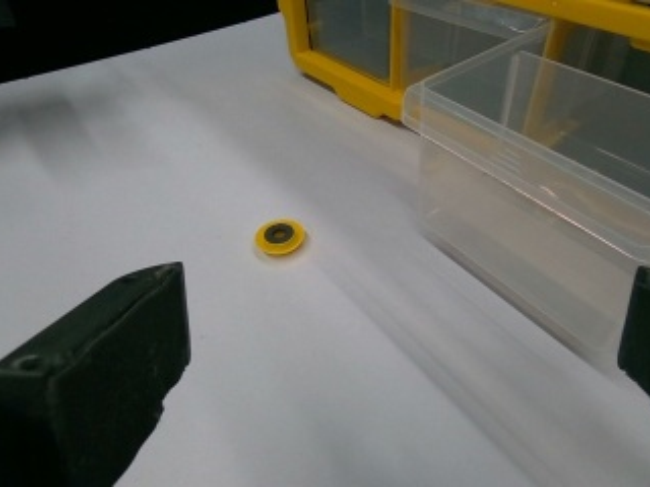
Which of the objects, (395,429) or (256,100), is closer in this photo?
(395,429)

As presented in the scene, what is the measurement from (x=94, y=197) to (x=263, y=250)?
0.145 m

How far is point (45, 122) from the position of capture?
41.4 centimetres

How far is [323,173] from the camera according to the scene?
1.049ft

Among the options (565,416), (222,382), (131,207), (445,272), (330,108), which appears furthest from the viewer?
(330,108)

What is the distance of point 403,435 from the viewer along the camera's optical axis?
18.1cm

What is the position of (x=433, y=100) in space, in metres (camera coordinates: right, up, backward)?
(0.044, 0.058, -0.176)

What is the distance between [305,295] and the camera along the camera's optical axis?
240 millimetres

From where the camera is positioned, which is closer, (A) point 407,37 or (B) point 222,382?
(B) point 222,382

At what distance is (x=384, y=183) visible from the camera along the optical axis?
0.304m

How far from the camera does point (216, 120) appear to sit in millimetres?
390

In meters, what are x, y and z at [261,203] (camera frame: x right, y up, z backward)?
(-0.042, 0.027, -0.301)

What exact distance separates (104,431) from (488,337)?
7.15 inches

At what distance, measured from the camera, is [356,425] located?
0.610 feet

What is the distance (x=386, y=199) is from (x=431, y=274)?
0.233 ft

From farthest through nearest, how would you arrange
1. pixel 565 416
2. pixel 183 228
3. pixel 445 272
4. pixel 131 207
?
pixel 131 207 → pixel 183 228 → pixel 445 272 → pixel 565 416

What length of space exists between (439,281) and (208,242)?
0.465 ft

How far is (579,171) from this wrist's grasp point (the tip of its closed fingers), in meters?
0.075

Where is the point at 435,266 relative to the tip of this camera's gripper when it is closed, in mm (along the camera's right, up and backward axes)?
(45, -7, -134)

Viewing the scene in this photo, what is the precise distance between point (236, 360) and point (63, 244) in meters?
0.153

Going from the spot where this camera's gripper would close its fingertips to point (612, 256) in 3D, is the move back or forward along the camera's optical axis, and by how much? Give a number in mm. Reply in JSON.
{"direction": "forward", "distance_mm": 38}

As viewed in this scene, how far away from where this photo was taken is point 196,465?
18.2 cm

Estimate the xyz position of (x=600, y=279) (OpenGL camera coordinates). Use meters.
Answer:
(0.104, -0.013, -0.158)

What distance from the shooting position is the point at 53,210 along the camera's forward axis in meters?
0.317

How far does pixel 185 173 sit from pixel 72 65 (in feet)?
1.053

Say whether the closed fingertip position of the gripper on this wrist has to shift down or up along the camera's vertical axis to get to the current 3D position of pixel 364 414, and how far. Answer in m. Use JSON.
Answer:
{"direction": "down", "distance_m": 0.067}

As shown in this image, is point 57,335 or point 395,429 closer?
point 57,335
